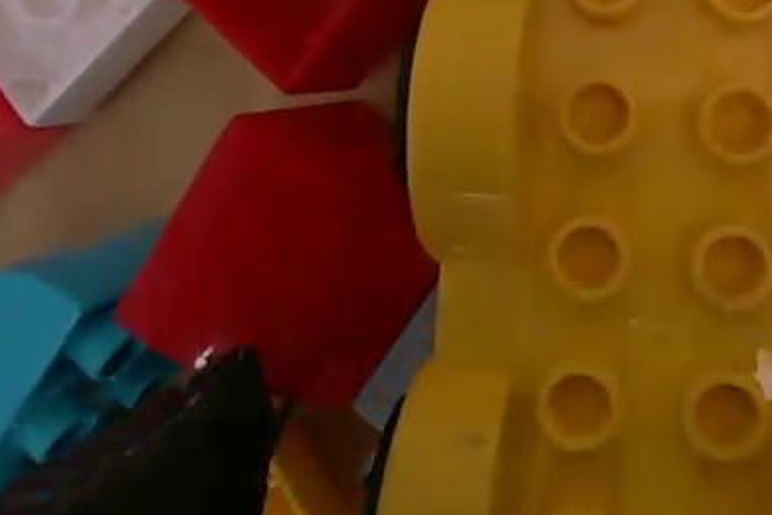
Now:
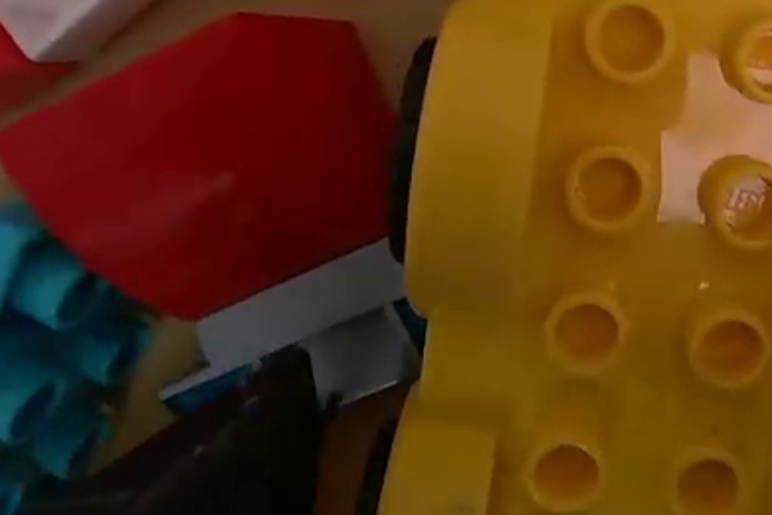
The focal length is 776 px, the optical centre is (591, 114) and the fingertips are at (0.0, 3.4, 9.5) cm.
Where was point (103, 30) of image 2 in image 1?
[94, 93]
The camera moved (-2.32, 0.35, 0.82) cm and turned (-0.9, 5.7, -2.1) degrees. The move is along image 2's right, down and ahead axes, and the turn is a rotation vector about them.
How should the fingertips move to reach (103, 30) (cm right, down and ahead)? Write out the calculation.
In image 1: (94, 93)
Lens distortion: small
Corrected for the turn = (94, 93) rotated by (0.9, -5.7, 2.1) degrees = (-22, 58)
Shift in x = -22 - 103 = -125 px
Pixels from centre = -22 - 591 = -613 px
Depth = (focal length × move right - pixels from centre × move ahead) / shift = (776 × (-2.32) - (-613) × 0.82) / (-125) = (-1800.32 - (-502.66)) / (-125) = -1297.66 / (-125) = 10.4 cm
Right of the camera = (x - centre x) × depth / focal length = (103 - 591) × 10.4 / 776 = -6.5 cm
Down from the camera = (y - centre y) × depth / focal length = (30 - 114) × 10.4 / 776 = -1.1 cm
Offset = (right, down, depth) - fingertips = (-6.5, -1.1, 10.4) - (0.0, 3.4, 9.5) = (-6.5, -4.5, 0.9) cm
Is that point where the fingertips would close? no
